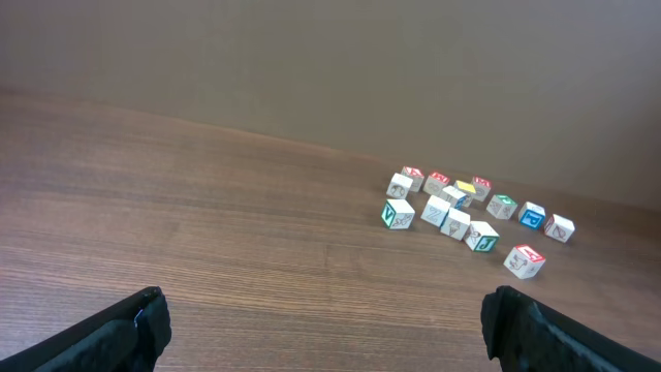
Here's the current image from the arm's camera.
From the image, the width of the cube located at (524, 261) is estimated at 38 mm.
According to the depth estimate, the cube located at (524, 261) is 420 mm from the camera.
